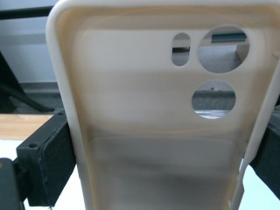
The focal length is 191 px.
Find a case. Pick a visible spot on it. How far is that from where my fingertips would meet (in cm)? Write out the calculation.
Where the fingertips would meet: at (158, 115), depth ≈ 11.2 cm
Case: at (164, 109), depth ≈ 7.1 cm
Ahead = object depth - fingertip depth = 7.1 - 11.2 = -4.1 cm
Right of the fingertips ≈ -0.1 cm
Down from the fingertips ≈ -0.5 cm
Distance = √(ahead² + right² + down²) = √((-4.1)² + (-0.1)² + (-0.5)²) = 4.1 cm
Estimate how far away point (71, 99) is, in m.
0.07
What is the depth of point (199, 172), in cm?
8.3
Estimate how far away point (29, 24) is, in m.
1.30
